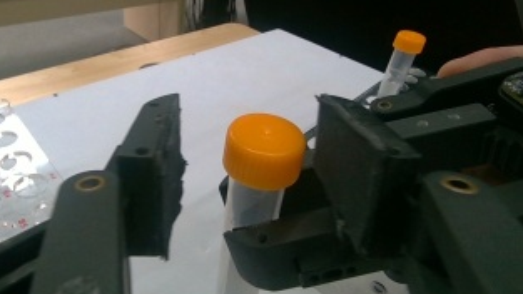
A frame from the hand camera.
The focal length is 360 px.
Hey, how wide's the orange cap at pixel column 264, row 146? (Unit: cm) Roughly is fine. 2 cm
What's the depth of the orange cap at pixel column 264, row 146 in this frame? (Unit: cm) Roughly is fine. 9 cm
